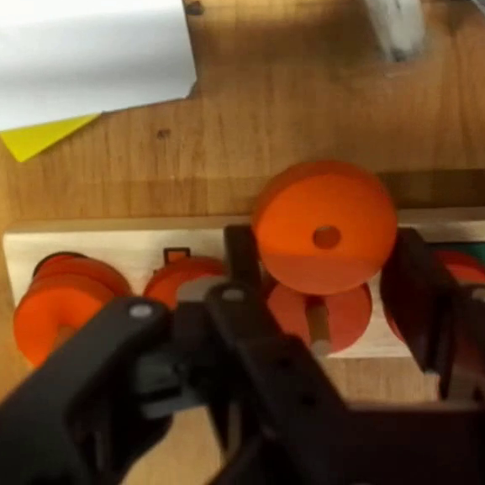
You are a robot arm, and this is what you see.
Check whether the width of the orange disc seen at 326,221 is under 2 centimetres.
Nope.
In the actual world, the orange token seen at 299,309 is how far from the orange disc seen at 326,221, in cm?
About 3.4 centimetres.
